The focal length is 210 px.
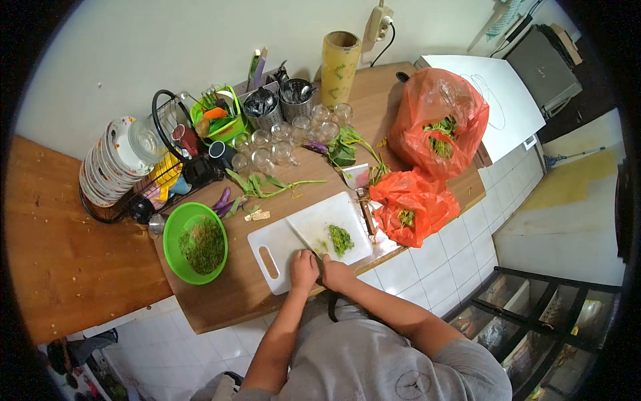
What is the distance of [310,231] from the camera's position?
2.185ft

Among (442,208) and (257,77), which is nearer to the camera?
(257,77)

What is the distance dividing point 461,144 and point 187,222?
103.8 centimetres

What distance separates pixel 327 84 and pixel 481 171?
1.728 meters

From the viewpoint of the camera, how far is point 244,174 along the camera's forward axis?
67.4 cm

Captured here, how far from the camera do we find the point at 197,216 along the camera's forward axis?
648 mm

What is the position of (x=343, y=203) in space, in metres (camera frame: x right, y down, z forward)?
(0.083, -0.025, 0.671)

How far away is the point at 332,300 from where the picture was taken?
0.560 meters

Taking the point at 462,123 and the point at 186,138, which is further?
the point at 186,138

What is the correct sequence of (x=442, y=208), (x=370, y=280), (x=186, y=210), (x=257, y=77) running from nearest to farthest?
1. (x=257, y=77)
2. (x=442, y=208)
3. (x=186, y=210)
4. (x=370, y=280)

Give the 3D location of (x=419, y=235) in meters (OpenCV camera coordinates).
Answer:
(0.313, 0.077, 0.582)

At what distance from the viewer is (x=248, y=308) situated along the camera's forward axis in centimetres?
63.7

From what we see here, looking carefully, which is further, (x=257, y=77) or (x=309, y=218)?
(x=309, y=218)

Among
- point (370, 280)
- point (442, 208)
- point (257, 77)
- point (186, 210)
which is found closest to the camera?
point (257, 77)

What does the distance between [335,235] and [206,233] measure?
0.445 metres

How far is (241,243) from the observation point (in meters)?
0.659

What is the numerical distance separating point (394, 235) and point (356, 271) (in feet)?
0.570

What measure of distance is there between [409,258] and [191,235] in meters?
1.350

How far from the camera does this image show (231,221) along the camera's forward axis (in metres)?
0.661

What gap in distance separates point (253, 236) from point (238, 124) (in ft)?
1.236

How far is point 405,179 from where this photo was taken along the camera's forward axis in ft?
1.841

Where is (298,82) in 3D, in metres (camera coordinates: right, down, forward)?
(-0.068, -0.435, 0.596)

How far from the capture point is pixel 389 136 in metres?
0.677
